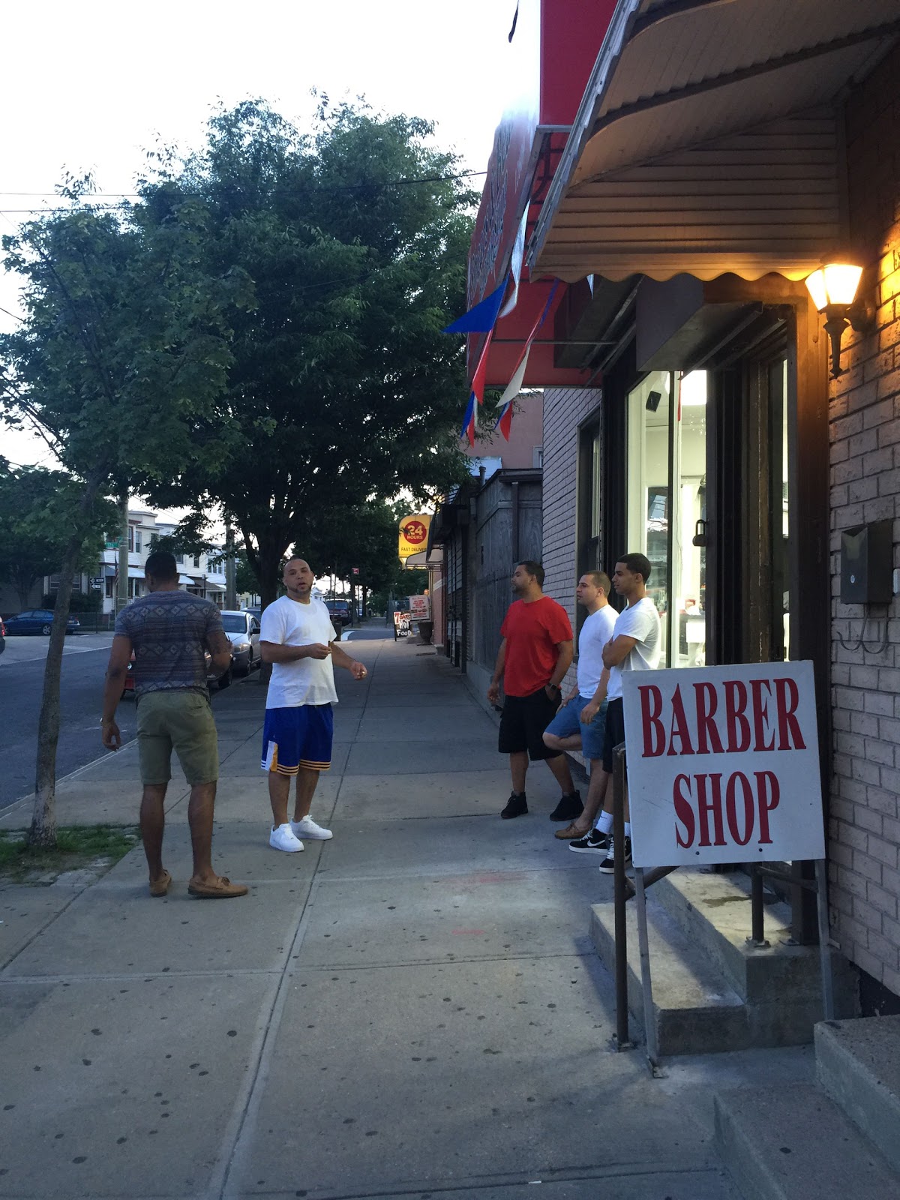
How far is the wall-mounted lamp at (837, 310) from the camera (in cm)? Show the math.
Edge pixels: (813, 271), (842, 372)
Physical span ≈ 35.5 cm
Span in the image = √((842 - 813)² + (372 - 271)²) = 105 px
Focal length ≈ 1050 px
Distance from the camera = focal length × physical span / span in the image = 1050 × 35.5 / 105 = 355.0 cm
